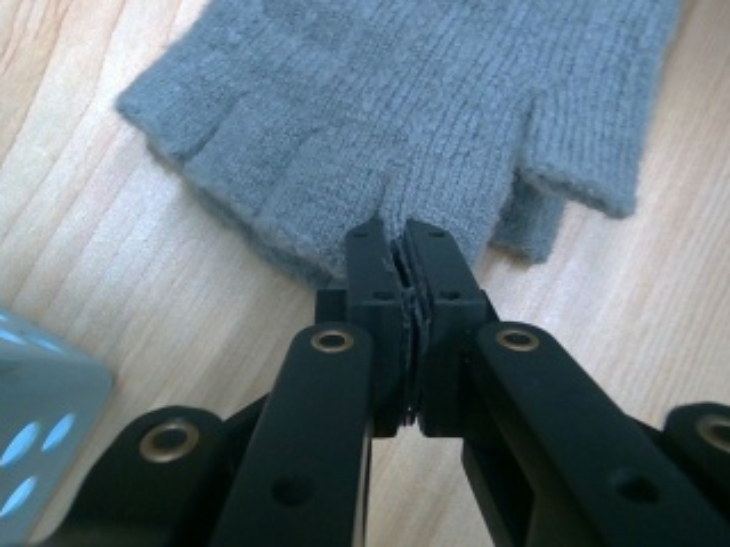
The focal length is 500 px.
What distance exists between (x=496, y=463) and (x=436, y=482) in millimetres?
69

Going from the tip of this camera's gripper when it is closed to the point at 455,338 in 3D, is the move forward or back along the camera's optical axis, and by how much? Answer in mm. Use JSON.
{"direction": "back", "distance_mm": 28}

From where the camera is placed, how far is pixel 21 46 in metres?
0.150

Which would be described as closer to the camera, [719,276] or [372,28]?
[372,28]

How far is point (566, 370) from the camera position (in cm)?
6.7

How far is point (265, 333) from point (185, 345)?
22 mm

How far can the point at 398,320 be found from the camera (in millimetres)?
79

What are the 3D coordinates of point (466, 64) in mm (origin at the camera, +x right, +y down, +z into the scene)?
(26, -54, 127)

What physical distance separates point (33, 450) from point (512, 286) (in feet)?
0.413

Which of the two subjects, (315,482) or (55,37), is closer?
(315,482)

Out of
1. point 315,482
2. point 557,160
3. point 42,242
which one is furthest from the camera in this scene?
point 42,242

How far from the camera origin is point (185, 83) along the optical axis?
124 millimetres

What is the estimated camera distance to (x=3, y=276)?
5.33 inches

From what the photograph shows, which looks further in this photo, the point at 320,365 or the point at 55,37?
the point at 55,37

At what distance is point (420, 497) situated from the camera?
0.134 m

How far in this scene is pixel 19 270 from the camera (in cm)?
13.6

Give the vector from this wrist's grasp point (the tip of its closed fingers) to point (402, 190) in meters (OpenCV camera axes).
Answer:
(0.004, -0.013, -0.002)

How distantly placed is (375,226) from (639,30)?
8.6 centimetres

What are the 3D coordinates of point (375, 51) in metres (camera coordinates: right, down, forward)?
(0.003, -0.058, 0.129)

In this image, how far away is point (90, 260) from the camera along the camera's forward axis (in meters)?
0.138

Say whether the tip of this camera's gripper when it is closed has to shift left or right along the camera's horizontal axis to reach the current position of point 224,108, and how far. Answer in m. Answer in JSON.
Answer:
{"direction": "left", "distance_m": 0.039}

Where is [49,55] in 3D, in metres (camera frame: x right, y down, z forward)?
(-0.097, -0.067, 0.150)

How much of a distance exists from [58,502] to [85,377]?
0.037 meters

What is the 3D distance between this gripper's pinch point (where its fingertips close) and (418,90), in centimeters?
4.7

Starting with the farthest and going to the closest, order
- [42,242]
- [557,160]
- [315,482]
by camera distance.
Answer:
[42,242] → [557,160] → [315,482]

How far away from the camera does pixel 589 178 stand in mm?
111

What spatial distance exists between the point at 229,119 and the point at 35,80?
0.074 metres
